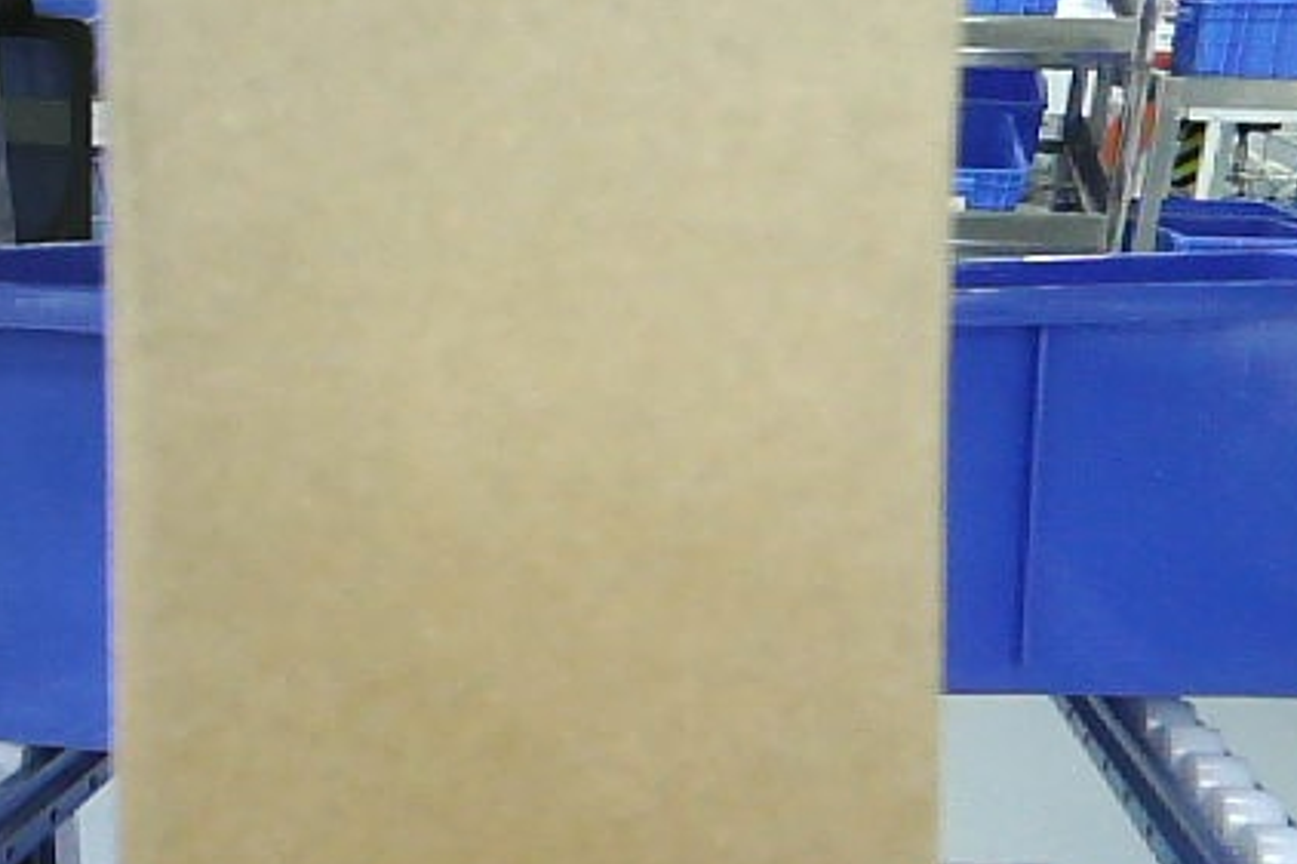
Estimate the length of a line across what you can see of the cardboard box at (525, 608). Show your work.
Physical size ≈ 4.5 cm
Edges: (115, 608), (942, 608)
Apparent size = 942 - 115 = 827 px
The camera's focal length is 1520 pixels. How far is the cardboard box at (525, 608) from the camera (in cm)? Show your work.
Distance from the camera = focal length · physical size / apparent size = 1520 · 4.5 / 827 = 8.3 cm
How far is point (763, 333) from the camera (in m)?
0.08
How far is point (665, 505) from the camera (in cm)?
8.1
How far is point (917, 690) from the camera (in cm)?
8.2
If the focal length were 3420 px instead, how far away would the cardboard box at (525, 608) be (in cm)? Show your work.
Distance from the camera = focal length · physical size / apparent size = 3420 · 4.5 / 827 = 18.6 cm
